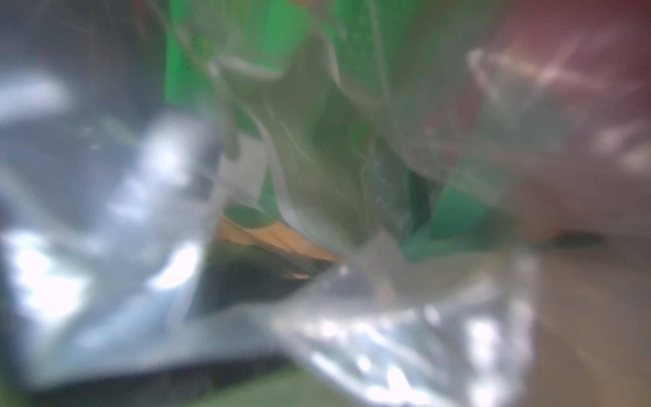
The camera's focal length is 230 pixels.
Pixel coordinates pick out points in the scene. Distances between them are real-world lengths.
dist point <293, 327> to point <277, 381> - 72 mm
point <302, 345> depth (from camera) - 132 mm
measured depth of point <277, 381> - 68 mm
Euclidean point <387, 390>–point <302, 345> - 82 mm
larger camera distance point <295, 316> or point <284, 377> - Point <295, 316>
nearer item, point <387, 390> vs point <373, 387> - Point <387, 390>
